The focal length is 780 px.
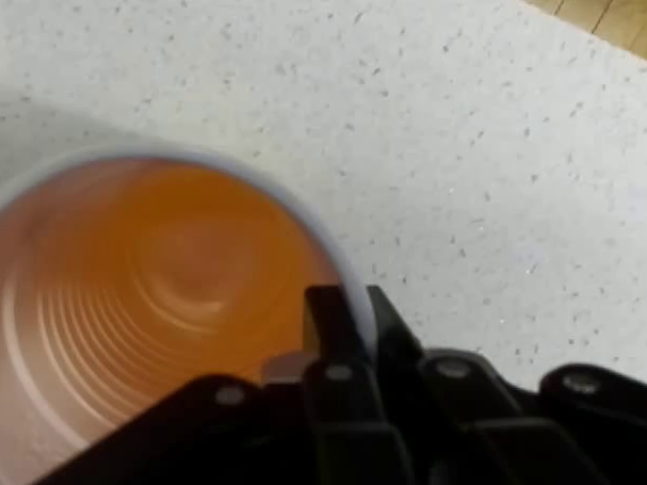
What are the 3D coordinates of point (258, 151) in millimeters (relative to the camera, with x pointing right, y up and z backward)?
(-24, 33, -284)

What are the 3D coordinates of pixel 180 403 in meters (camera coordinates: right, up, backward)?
(-0.022, -0.025, -0.117)

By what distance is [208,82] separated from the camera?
275 millimetres

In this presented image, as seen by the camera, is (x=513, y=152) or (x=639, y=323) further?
(x=639, y=323)

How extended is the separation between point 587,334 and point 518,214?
57 mm

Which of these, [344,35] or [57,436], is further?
[344,35]

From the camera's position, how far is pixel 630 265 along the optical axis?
313 mm

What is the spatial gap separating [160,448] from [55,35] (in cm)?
20.1

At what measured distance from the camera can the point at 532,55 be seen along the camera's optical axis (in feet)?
0.941

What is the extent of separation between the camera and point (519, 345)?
1.043 ft

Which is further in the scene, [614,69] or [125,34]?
[614,69]

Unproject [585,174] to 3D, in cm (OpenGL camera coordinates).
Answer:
(9.3, 2.4, -30.1)

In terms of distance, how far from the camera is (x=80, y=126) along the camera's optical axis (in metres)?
0.273

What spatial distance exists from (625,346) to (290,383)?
22.4 cm

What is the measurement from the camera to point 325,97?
28.1 centimetres

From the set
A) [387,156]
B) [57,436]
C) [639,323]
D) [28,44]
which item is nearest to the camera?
[57,436]

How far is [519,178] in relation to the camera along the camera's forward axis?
299 mm

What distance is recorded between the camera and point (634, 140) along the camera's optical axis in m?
0.300

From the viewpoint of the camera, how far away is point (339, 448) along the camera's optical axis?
0.334 feet

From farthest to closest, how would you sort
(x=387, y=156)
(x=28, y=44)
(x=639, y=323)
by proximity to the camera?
(x=639, y=323) > (x=387, y=156) > (x=28, y=44)

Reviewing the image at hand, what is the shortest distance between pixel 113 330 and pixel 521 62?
0.170 metres

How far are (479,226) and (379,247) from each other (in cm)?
3.7

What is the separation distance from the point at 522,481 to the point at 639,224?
233 millimetres
